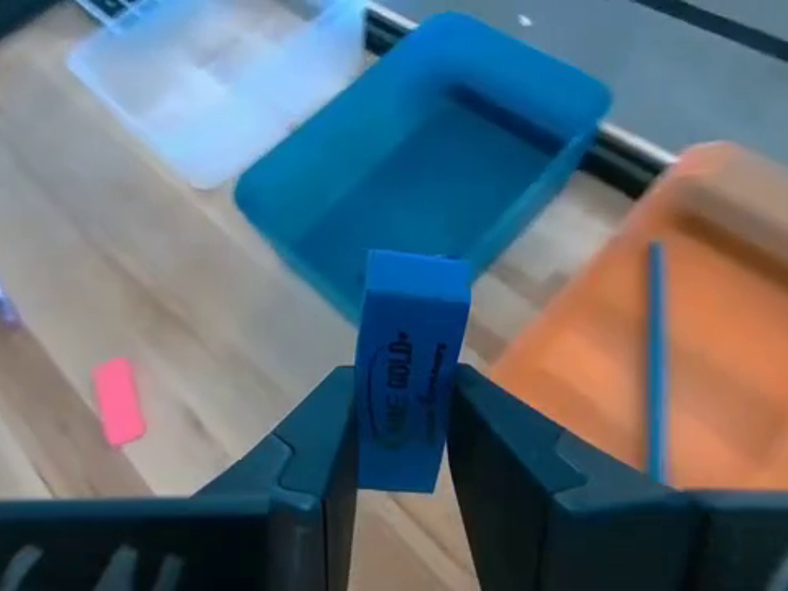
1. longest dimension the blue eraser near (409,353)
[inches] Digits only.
1.8
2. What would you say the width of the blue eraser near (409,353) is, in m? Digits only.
0.017
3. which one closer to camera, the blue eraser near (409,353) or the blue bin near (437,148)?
blue eraser
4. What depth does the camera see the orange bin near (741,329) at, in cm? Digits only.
28.2
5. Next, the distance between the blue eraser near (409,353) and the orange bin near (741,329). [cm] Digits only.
27.3
